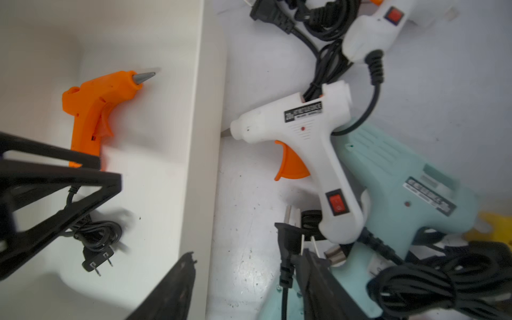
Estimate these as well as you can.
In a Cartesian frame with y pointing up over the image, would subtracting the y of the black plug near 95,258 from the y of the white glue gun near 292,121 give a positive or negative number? positive
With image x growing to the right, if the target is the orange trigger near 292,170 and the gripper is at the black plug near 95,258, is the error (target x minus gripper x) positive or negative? positive
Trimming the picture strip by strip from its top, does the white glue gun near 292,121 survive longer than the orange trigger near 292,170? no
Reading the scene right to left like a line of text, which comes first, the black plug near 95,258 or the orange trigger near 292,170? the orange trigger
